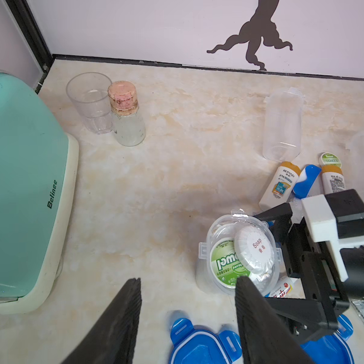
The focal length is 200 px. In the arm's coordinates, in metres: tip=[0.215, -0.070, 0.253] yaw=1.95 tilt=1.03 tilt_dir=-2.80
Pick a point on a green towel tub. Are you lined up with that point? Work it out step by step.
Green towel tub: pixel (224, 263)
Spot straight below the gripper: (174, 305)
Gap right in the image ≈ 0.048 m
Gap up in the image ≈ 0.031 m
Image right, in the arm's axes = (cos(yaw), sin(yaw)) = (cos(1.95), sin(1.95)) = (-0.370, 0.929)
Image up, in the arm's axes = (-sin(yaw), cos(yaw)) = (-0.929, -0.370)
Move = gap right × image right + gap up × image up = 0.048 × (-0.370, 0.929) + 0.031 × (-0.929, -0.370) = (-0.047, 0.033) m
New position = tip + move = (0.215, -0.070) + (-0.047, 0.033) = (0.168, -0.037) m
Length of the move = √((-0.047)² + 0.033²) = 0.057 m
Lined up (within 0.02 m)? 0.057 ≥ 0.02, so no
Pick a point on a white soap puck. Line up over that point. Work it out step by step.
White soap puck: pixel (255, 247)
Spot straight below the gripper: (174, 305)
Gap right in the image ≈ 0.079 m
Gap up in the image ≈ 0.045 m
Image right, in the arm's axes = (cos(yaw), sin(yaw)) = (cos(1.95), sin(1.95)) = (-0.370, 0.929)
Image up, in the arm's axes = (-sin(yaw), cos(yaw)) = (-0.929, -0.370)
Move = gap right × image right + gap up × image up = 0.079 × (-0.370, 0.929) + 0.045 × (-0.929, -0.370) = (-0.071, 0.057) m
New position = tip + move = (0.215, -0.070) + (-0.071, 0.057) = (0.144, -0.013) m
Length of the move = √((-0.071)² + 0.057²) = 0.091 m
Lined up to begin with (within 0.02 m)? 0.091 ≥ 0.02, so no
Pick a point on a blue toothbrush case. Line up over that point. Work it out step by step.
Blue toothbrush case: pixel (308, 179)
Spot straight below the gripper: (174, 305)
Gap right in the image ≈ 0.270 m
Gap up in the image ≈ 0.209 m
Image right, in the arm's axes = (cos(yaw), sin(yaw)) = (cos(1.95), sin(1.95)) = (-0.370, 0.929)
Image up, in the arm's axes = (-sin(yaw), cos(yaw)) = (-0.929, -0.370)
Move = gap right × image right + gap up × image up = 0.270 × (-0.370, 0.929) + 0.209 × (-0.929, -0.370) = (-0.294, 0.174) m
New position = tip + move = (0.215, -0.070) + (-0.294, 0.174) = (-0.079, 0.104) m
Length of the move = √((-0.294)² + 0.174²) = 0.342 m
Lined up to begin with (within 0.02 m)? 0.342 ≥ 0.02, so no
